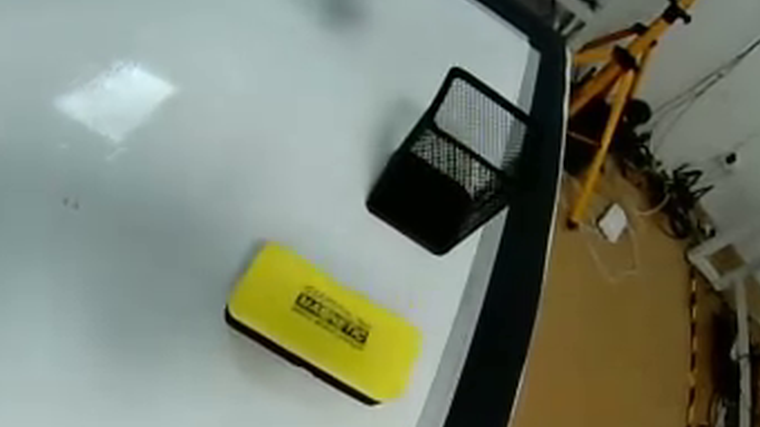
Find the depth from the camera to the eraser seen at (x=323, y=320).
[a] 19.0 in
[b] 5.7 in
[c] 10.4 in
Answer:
[c]
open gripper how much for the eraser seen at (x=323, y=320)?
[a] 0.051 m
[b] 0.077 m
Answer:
[a]
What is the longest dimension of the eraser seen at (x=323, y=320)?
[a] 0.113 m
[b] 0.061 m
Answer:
[a]
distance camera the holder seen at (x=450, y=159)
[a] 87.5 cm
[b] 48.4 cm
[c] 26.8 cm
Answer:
[c]
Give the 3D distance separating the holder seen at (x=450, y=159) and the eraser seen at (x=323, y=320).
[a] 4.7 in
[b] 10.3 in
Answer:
[a]
